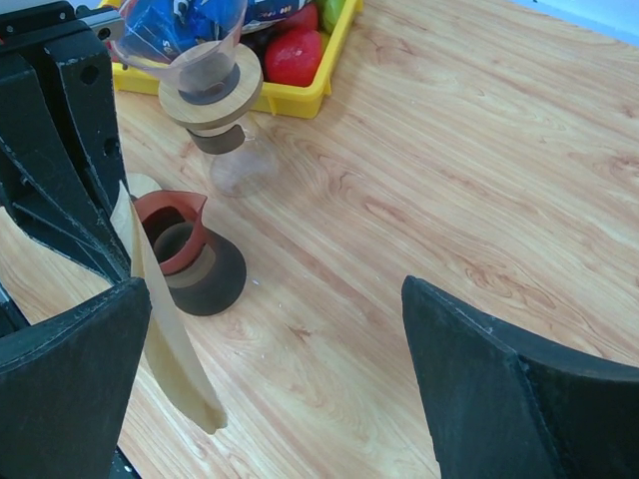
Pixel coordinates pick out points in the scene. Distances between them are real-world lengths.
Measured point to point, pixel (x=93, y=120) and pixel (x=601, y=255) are 452 mm apart.
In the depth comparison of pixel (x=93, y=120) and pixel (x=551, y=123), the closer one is pixel (x=93, y=120).
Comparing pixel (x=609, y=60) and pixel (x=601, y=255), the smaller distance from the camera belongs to pixel (x=601, y=255).
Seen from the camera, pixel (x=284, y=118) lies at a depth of 543 mm.
